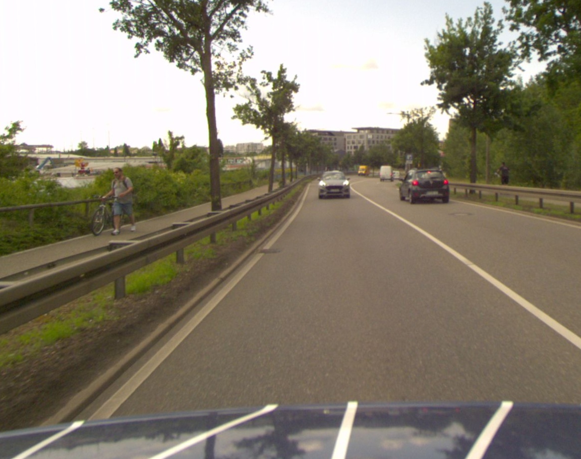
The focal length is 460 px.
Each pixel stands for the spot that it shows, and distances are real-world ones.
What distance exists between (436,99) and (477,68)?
2.70 m

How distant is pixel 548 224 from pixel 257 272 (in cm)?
855

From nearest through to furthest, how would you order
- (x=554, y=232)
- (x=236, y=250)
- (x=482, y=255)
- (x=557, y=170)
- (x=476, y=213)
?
(x=482, y=255) → (x=236, y=250) → (x=554, y=232) → (x=476, y=213) → (x=557, y=170)

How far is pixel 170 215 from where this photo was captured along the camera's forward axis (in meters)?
17.5

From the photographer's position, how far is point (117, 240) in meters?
11.8

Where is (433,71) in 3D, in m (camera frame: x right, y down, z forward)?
(7.85, -8.55, 23.20)

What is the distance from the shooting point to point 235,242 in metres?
9.90

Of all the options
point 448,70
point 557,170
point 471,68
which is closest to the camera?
point 471,68

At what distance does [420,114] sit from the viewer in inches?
1347

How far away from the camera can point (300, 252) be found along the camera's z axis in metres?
9.76

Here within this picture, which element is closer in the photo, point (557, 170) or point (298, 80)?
point (298, 80)

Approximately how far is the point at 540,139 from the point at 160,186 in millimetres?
21979

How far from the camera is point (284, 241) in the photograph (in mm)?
11252

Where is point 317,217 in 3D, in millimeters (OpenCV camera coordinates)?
(1083, -443, 16472)

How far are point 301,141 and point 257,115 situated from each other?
80.3ft

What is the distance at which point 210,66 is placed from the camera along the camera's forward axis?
11.9m

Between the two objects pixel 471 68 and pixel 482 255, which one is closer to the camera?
pixel 482 255

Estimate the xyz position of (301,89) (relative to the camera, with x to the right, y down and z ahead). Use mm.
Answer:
(686, -7208, 22985)

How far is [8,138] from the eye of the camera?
1855cm

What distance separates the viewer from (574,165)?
23239 millimetres

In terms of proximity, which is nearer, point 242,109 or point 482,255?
point 482,255

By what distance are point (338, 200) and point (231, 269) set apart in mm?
17454

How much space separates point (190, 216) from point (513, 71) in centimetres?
1806
